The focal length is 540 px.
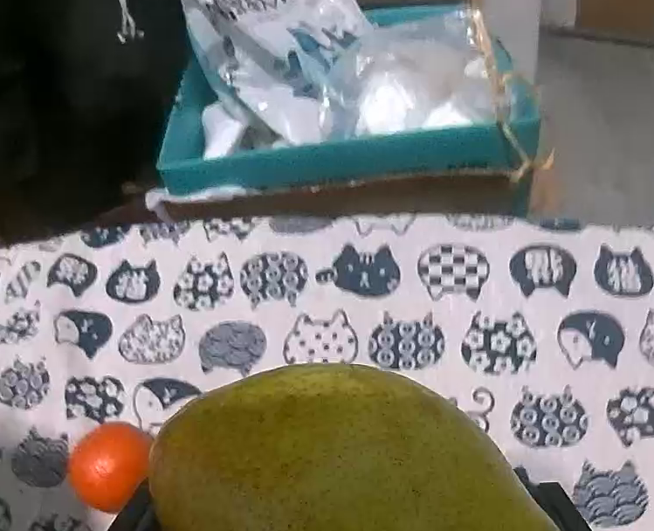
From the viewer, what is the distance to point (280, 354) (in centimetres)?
29.5

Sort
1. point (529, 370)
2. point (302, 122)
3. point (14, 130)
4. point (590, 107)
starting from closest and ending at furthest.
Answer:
point (529, 370) < point (302, 122) < point (14, 130) < point (590, 107)

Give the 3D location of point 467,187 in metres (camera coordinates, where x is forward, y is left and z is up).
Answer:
(0.482, -0.127, 0.074)

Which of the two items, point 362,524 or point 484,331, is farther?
point 484,331

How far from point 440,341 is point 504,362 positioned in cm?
3.7

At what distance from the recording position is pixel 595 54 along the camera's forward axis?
1313 millimetres

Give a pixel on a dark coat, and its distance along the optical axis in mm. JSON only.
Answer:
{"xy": [41, 3], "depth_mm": 505}

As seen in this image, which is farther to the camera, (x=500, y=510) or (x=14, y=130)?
(x=14, y=130)

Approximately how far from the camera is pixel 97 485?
220mm

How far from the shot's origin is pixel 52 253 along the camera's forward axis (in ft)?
1.171

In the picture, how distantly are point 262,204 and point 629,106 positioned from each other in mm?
1053

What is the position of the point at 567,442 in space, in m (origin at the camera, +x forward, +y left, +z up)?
(0.240, -0.121, -0.085)

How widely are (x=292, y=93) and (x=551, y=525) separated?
0.497 m

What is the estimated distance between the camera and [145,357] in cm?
30.1

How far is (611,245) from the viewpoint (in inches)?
11.42

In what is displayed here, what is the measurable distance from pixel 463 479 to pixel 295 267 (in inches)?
9.61

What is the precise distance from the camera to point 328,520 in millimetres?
73

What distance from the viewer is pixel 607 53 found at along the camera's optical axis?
1.314 metres
